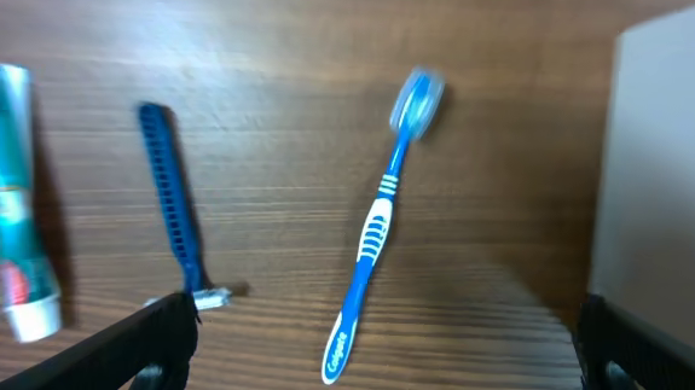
Give the distance from the end effector fingertips to the teal-and-white toothpaste tube located at (18, 197). Answer: approximately 21.3 cm
How far forward, along the gripper's axis, is the blue razor located at (169, 203) from the tips of the jaws? Answer: approximately 11.2 cm
distance left right from fingers to the blue razor located at (169, 203)? Answer: left: 11.8 cm
